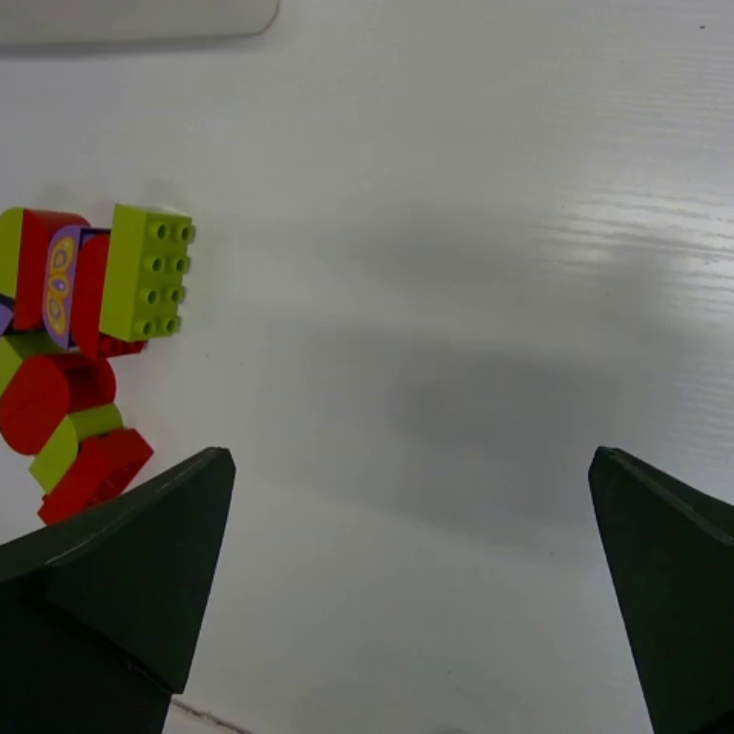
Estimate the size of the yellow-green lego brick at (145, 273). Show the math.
Real size ≈ 6.3 cm
Edge pixels: (134, 341), (156, 210)
Apparent size = sqrt((156 - 134)^2 + (341 - 210)^2) = 133 px
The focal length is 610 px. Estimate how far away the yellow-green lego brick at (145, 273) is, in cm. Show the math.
Depth = focal length * real size / apparent size = 610 * 6.3 / 133 = 28.9 cm
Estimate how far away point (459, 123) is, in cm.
25.3
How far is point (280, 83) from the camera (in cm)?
27.7
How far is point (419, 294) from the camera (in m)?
0.270
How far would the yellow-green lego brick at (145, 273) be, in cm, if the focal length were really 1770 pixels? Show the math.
Depth = focal length * real size / apparent size = 1770 * 6.3 / 133 = 83.8 cm
